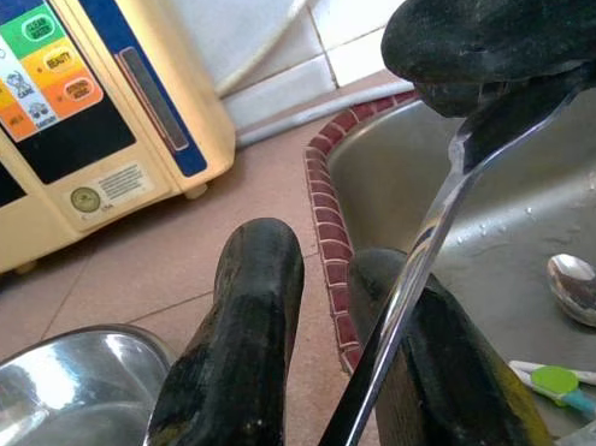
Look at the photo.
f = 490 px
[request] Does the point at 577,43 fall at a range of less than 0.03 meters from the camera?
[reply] No
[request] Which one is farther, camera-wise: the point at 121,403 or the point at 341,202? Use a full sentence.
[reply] Depth comparison of the point at 121,403 and the point at 341,202: the farther is the point at 341,202.
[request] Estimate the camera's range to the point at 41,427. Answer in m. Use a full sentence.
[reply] The range from the camera to the point at 41,427 is 0.205 meters.
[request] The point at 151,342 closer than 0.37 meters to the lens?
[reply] Yes
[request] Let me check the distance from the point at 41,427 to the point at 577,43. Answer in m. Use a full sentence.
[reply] The Euclidean distance from the point at 41,427 to the point at 577,43 measures 0.233 meters.
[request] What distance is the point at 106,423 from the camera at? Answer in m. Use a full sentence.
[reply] Seen from the camera, the point at 106,423 lies at a depth of 0.196 meters.
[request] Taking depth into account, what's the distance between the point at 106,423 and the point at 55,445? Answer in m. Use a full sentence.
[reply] Measured in 3D, the distance from the point at 106,423 to the point at 55,445 is 0.025 meters.
